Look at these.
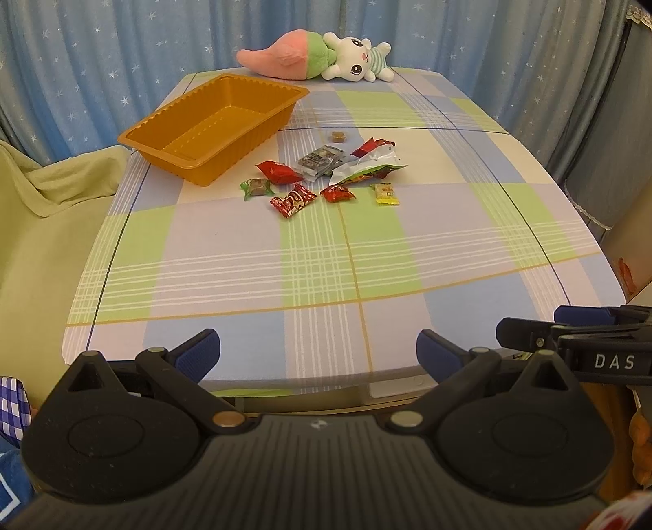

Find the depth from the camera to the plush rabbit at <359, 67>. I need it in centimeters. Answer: It's about 62.6 cm away.
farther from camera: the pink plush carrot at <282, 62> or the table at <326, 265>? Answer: The pink plush carrot is further.
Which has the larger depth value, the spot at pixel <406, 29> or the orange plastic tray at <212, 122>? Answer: It would be the spot at pixel <406, 29>.
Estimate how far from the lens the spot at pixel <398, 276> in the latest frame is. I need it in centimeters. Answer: About 32.4 cm from the camera.
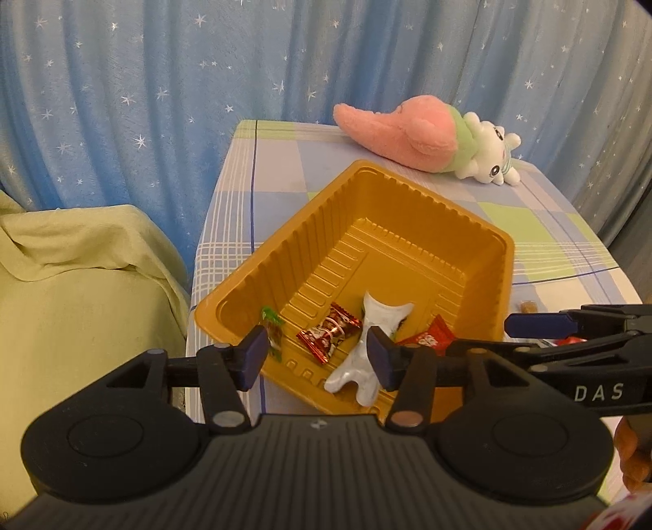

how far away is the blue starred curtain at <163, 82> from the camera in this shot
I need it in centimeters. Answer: Close to 51.6 cm.
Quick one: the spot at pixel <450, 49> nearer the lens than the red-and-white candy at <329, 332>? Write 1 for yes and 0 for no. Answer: 0
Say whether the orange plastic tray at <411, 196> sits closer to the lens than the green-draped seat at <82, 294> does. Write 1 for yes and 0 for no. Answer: 1
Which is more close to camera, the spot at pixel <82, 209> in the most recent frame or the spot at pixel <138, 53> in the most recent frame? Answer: Looks like the spot at pixel <138, 53> in the most recent frame.
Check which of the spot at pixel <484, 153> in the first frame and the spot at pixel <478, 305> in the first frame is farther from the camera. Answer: It's the spot at pixel <484, 153> in the first frame.
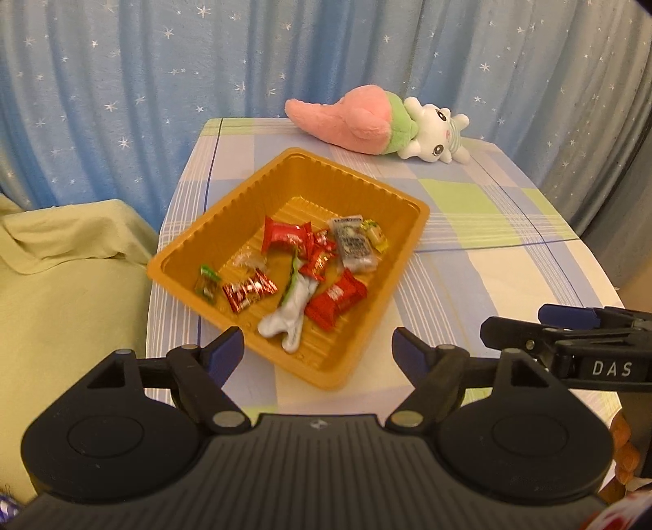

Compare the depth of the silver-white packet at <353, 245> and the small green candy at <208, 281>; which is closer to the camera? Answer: The small green candy, I think.
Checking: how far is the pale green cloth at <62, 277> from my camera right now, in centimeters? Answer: Somewhere near 66.0 cm.
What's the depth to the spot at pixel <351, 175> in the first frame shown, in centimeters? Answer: The depth is 39.9 cm.
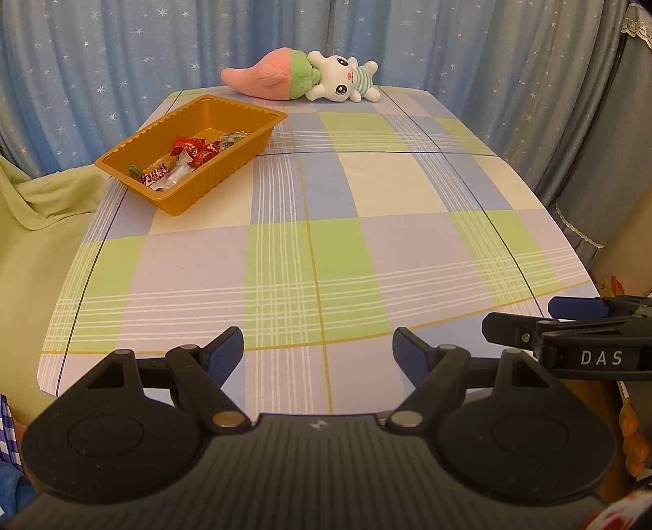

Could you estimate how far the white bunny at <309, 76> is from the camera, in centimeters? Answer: About 60.7 cm.
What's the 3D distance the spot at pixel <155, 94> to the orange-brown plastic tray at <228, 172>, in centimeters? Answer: It comes to 64.3 cm.
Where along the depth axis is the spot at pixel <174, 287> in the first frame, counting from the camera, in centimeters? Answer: About 30.7 cm from the camera.
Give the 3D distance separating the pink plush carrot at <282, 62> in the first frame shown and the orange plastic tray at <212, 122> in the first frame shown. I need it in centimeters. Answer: Approximately 23.8 cm.
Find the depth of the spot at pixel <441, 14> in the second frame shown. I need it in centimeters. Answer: 42.8 cm.
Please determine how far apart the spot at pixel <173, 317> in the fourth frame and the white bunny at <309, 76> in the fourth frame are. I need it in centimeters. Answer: 58.8 cm or so.
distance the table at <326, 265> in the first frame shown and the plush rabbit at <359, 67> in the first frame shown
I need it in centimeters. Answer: Straight line: 56.0 cm.
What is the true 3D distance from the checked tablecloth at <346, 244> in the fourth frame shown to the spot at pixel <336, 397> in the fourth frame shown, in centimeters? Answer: The distance is about 19.0 cm.
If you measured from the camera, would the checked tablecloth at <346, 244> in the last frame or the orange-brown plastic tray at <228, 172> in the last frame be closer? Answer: The checked tablecloth is in front.
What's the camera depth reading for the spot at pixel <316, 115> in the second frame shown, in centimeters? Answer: It's 63.4 cm away.
